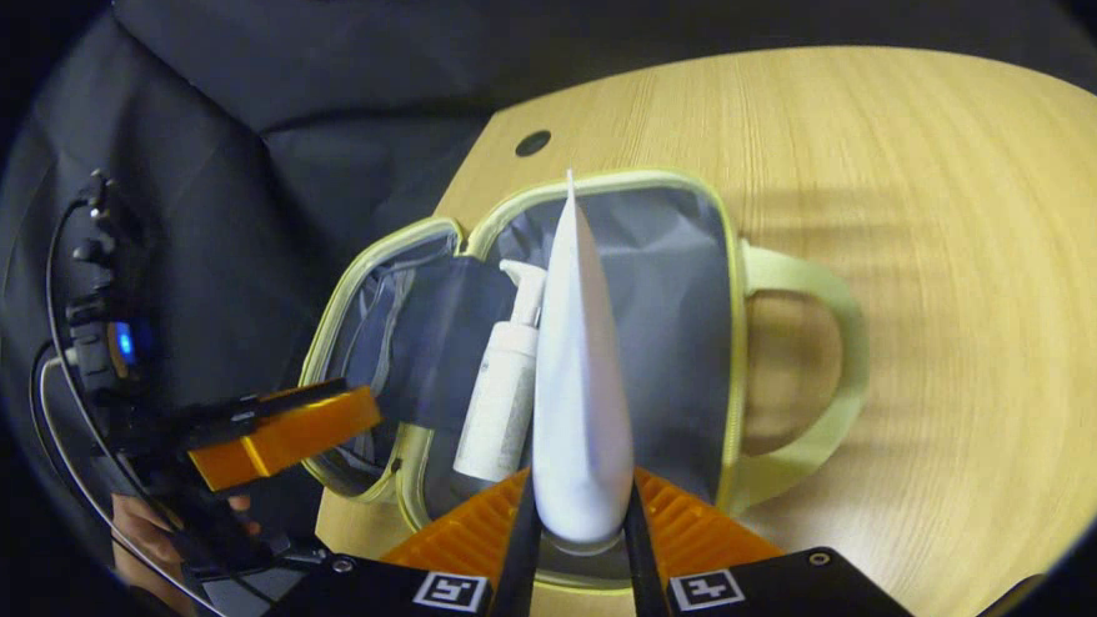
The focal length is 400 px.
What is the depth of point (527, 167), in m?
0.476
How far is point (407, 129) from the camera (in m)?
0.573
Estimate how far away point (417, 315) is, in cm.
36.2
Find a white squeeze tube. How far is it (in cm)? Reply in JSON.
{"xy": [584, 451], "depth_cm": 11.0}
